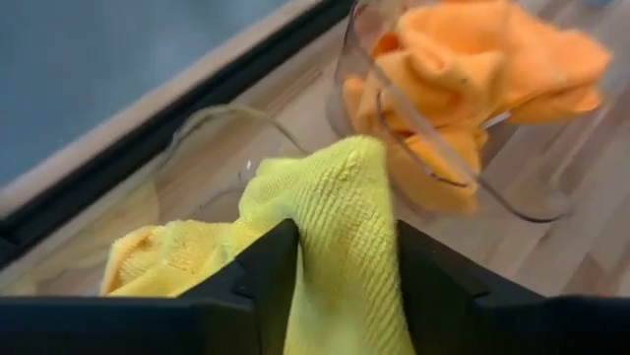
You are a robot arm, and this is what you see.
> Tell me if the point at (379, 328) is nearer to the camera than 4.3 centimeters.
no
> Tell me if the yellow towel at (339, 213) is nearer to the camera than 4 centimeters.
no
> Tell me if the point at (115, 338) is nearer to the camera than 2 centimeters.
no
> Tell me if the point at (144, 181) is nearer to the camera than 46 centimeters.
yes
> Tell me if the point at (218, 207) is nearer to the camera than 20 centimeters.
no
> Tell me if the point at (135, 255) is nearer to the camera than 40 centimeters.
yes
